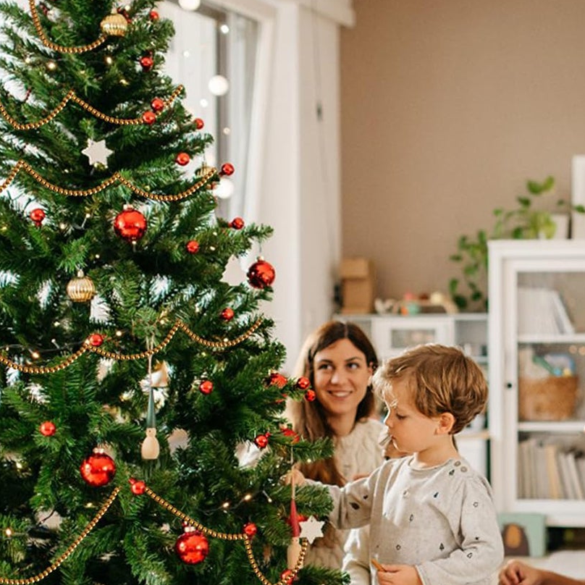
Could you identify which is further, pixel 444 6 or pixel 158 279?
pixel 444 6

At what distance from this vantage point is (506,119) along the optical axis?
20.8ft

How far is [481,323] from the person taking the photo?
20.1 ft

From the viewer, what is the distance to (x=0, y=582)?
7.08 feet

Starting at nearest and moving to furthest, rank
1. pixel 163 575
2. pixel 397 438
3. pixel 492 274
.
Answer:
pixel 163 575 < pixel 397 438 < pixel 492 274

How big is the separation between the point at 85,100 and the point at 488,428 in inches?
151

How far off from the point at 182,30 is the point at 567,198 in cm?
217

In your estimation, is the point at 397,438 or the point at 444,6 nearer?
the point at 397,438

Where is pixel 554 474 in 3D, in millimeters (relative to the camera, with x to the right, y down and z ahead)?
(1144, 795, 5906)

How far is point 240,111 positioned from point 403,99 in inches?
43.8

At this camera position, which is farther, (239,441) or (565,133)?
(565,133)

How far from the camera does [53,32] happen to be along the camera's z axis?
8.00 ft

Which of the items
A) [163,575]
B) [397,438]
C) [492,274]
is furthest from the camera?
[492,274]

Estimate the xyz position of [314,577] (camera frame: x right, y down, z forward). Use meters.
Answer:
(0.04, 0.52, 2.45)

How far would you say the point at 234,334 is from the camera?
2428 mm

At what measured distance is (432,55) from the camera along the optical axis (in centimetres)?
638

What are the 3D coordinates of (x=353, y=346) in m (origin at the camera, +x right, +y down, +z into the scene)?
(0.15, 0.13, 3.31)

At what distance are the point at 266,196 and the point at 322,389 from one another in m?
2.56

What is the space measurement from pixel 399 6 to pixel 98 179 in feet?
13.8

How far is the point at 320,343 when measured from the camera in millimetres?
3334

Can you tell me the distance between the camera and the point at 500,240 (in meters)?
6.00

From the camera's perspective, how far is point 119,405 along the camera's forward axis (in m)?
2.36

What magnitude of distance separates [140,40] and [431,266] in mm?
4006
